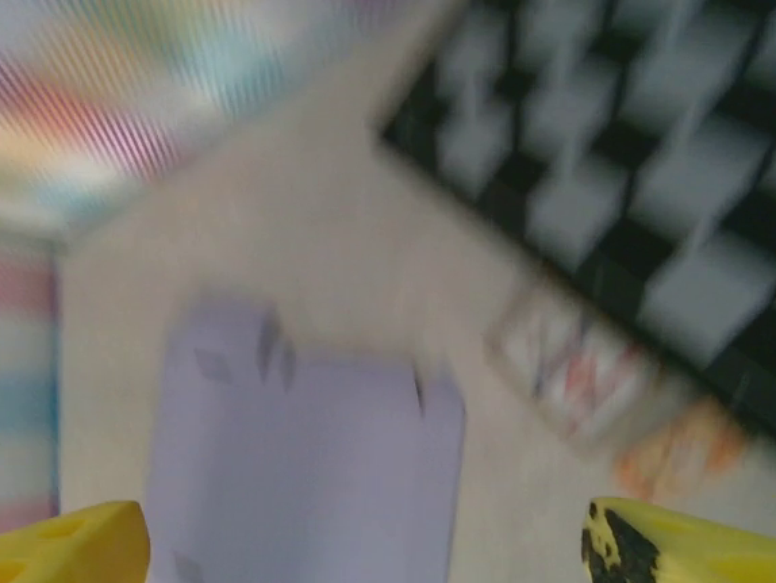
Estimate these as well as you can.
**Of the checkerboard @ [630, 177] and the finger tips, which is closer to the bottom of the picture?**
the finger tips

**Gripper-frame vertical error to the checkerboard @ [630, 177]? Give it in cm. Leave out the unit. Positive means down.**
-2.1

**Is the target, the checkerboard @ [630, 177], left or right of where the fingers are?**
right

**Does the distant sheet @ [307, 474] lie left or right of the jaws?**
left

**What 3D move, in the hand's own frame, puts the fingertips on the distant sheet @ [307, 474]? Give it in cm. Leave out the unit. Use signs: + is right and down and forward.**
-4.2, 23.1, 27.2

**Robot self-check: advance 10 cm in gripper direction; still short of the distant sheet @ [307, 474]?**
yes

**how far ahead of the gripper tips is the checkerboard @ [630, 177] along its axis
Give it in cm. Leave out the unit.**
20.9

